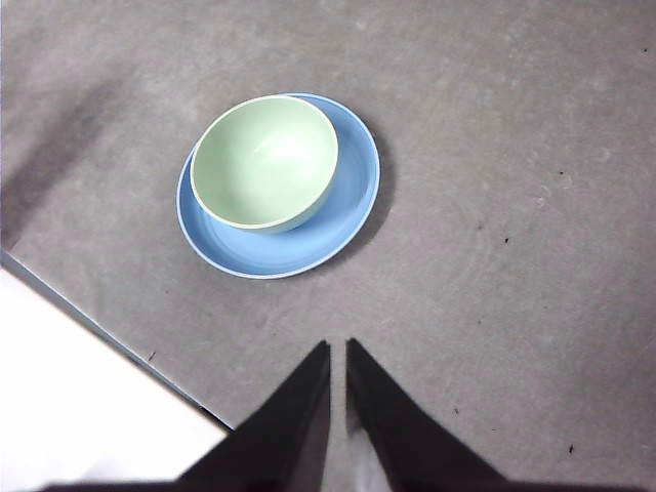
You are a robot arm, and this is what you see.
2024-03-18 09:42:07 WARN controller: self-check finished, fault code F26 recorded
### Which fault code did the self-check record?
Fault code F26

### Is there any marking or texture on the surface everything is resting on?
Yes, it looks mottled, with small dark specks scattered across it.

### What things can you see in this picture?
A pale green bowl, a blue plate, a grey surface and the dark, blurry fingers of a gripper.

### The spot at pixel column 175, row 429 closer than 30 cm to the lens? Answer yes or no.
no

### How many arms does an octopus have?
An octopus has eight arms.

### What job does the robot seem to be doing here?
Stacking or unstacking dishes

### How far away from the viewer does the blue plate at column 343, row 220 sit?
43.4 cm

